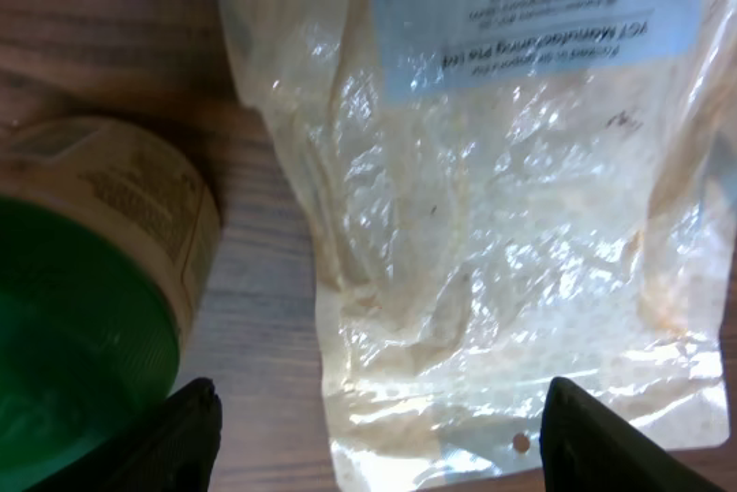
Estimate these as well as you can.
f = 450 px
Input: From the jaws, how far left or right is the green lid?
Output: Left by 0.048 m.
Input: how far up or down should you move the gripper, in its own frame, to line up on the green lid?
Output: Up by 0.028 m.
